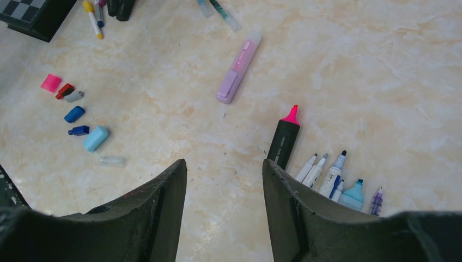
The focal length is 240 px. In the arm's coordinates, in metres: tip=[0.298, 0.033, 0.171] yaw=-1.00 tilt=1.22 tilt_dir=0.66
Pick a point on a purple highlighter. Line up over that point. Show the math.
Purple highlighter: at (231, 82)
Spot straight below the gripper: (257, 190)
Gap right in the picture ≈ -0.028 m
Gap up in the picture ≈ 0.147 m
Picture right, in the arm's axes = (cos(yaw), sin(yaw)) = (cos(-1.00), sin(-1.00)) = (0.540, -0.841)
Picture up, in the arm's axes = (-sin(yaw), cos(yaw)) = (0.841, 0.540)
Move = gap right * picture right + gap up * picture up = -0.028 * (0.540, -0.841) + 0.147 * (0.841, 0.540) = (0.109, 0.103) m
New position = tip + move = (0.298, 0.033) + (0.109, 0.103) = (0.407, 0.136) m
Distance to move = sqrt(0.109^2 + 0.103^2) = 0.150 m
Lined up before the move (within 0.02 m)? 0.150 >= 0.02, so no
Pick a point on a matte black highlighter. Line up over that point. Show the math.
Matte black highlighter: at (287, 128)
Spot straight below the gripper: (257, 190)
Gap right in the picture ≈ 0.042 m
Gap up in the picture ≈ 0.071 m
Picture right, in the arm's axes = (cos(yaw), sin(yaw)) = (cos(-1.00), sin(-1.00)) = (0.540, -0.841)
Picture up, in the arm's axes = (-sin(yaw), cos(yaw)) = (0.841, 0.540)
Move = gap right * picture right + gap up * picture up = 0.042 * (0.540, -0.841) + 0.071 * (0.841, 0.540) = (0.082, 0.003) m
New position = tip + move = (0.298, 0.033) + (0.082, 0.003) = (0.380, 0.036) m
Distance to move = sqrt(0.082^2 + 0.003^2) = 0.082 m
Lined up before the move (within 0.02 m)? 0.082 >= 0.02, so no
